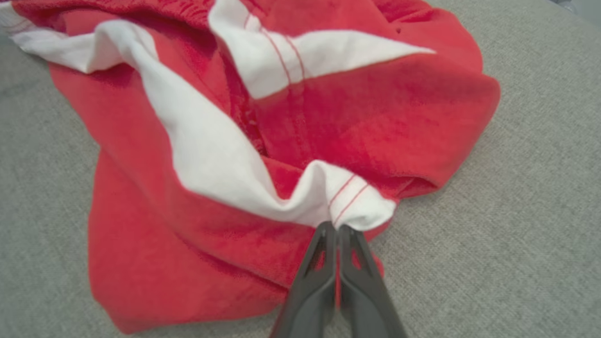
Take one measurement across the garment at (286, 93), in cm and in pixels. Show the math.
Physical size ≈ 16.8 cm
Edges: (97, 163), (463, 28)
Apparent size = √((463 - 97)² + (163 - 28)²) = 390 px
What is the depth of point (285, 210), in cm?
9.5
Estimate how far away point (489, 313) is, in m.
0.125
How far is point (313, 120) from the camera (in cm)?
11.2
